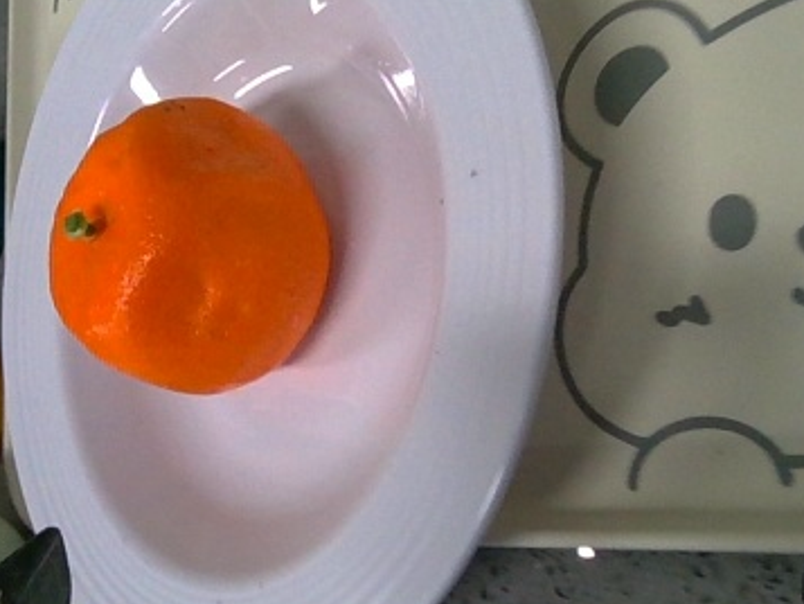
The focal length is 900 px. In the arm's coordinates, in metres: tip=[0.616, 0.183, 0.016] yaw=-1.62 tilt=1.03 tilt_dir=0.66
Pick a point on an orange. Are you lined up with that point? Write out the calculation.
Orange: pixel (190, 228)
Where the gripper would land if lowered vertically: (742, 544)
Offset right in the image ≈ -0.097 m
Offset up in the image ≈ 0.068 m
Image right, in the arm's axes = (cos(yaw), sin(yaw)) = (cos(-1.62), sin(-1.62)) = (-0.049, -0.999)
Image up, in the arm's axes = (-sin(yaw), cos(yaw)) = (0.999, -0.049)
Move = offset right · image right + offset up · image up = -0.097 · (-0.049, -0.999) + 0.068 · (0.999, -0.049) = (0.073, 0.094) m
Target = tip + move = (0.616, 0.183) + (0.073, 0.094) = (0.689, 0.277) m
Length of the move = √(0.073² + 0.094²) = 0.119 m
Lined up (within 0.02 m)? 0.119 ≥ 0.02, so no
